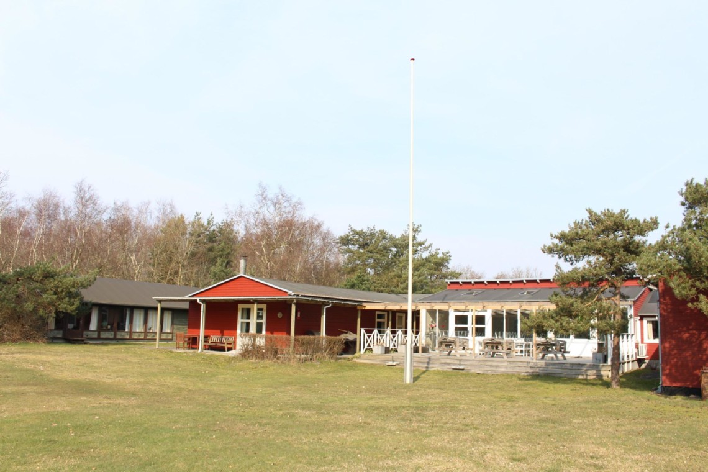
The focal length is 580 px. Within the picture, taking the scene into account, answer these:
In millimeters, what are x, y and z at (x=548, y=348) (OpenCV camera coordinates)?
(7368, 4266, 21984)

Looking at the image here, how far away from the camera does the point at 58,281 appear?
2609 cm

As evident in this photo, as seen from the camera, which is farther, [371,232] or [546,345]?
[371,232]

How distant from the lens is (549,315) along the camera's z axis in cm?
1553

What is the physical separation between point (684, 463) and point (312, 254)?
44967 millimetres

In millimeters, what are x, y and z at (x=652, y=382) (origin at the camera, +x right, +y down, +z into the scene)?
(9222, 4520, 17953)

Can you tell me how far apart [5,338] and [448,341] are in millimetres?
18853

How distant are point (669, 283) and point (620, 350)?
917cm

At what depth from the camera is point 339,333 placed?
28234 mm

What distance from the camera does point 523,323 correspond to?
1583cm

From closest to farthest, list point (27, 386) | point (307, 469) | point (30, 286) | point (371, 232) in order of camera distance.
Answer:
point (307, 469) → point (27, 386) → point (30, 286) → point (371, 232)

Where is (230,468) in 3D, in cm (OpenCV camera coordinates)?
(-146, 274, 685)

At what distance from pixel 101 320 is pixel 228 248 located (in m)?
20.5

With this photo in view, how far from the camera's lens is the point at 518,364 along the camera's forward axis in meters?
20.6

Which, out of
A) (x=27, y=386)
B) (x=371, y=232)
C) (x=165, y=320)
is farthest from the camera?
(x=371, y=232)

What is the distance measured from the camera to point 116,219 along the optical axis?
4934cm

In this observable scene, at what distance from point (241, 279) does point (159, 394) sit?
13452mm

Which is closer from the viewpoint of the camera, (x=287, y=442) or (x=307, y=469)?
(x=307, y=469)

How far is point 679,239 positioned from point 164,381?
44.9ft

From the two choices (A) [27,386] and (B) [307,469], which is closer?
(B) [307,469]

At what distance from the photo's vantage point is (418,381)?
17531 mm

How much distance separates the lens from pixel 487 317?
2634 centimetres

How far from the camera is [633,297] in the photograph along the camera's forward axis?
78.6 feet
